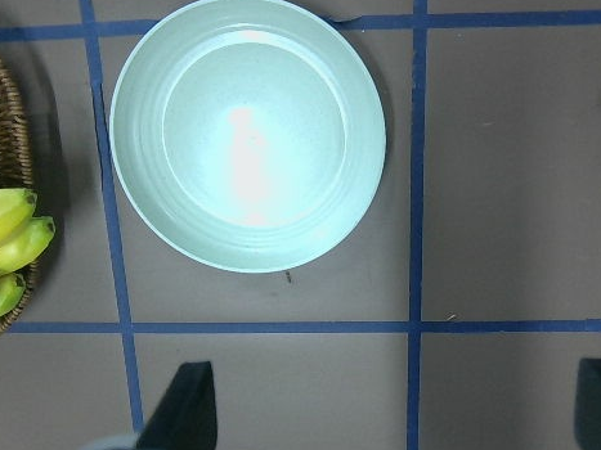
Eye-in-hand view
Does aligning the hand with the plate seen at [247, 140] involve moving right? Write 1 for yes and 0 for no.
Answer: 0
If the gripper moves 46 centimeters in the direction it points, is it still short of the plate seen at [247, 140], or not? Write 1 for yes and 0 for no.
Answer: 0
